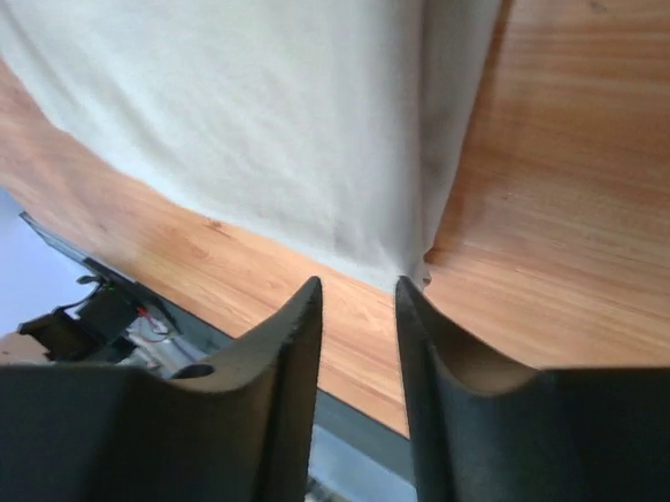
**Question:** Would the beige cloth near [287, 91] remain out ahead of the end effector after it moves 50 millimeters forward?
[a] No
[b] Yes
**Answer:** a

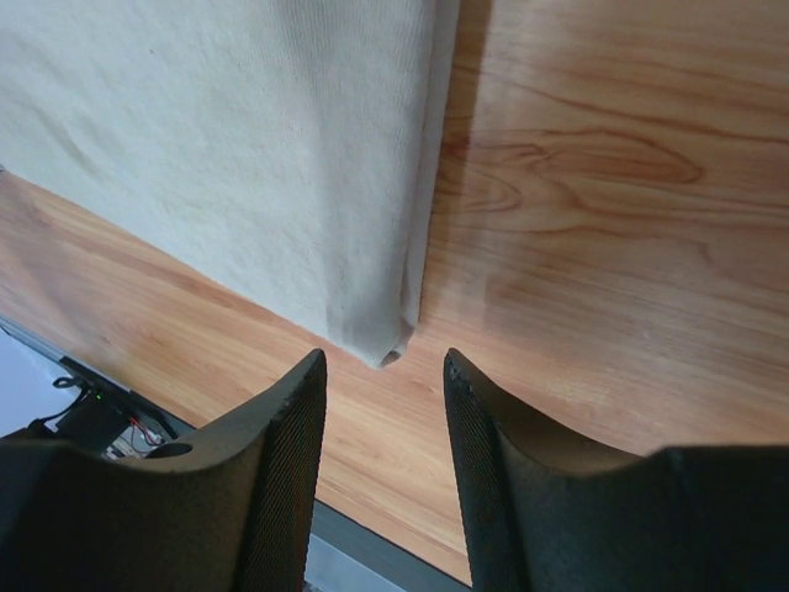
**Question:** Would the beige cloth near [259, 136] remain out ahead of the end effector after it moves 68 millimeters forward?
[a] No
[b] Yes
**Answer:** a

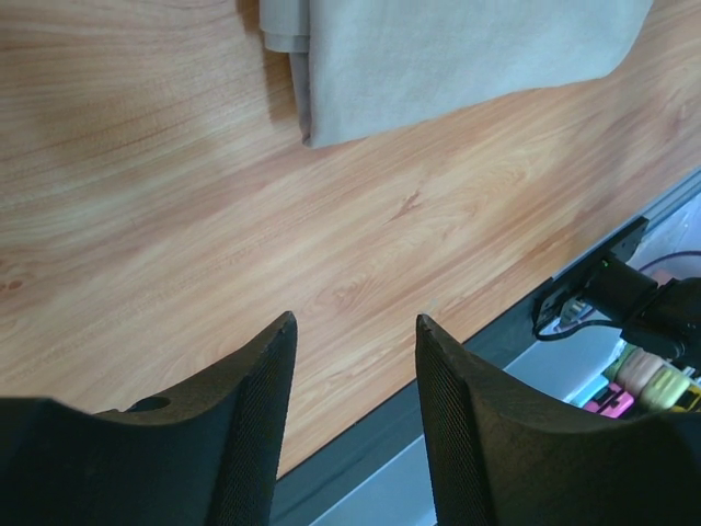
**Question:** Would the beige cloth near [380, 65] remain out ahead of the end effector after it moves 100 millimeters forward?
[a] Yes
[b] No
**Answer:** b

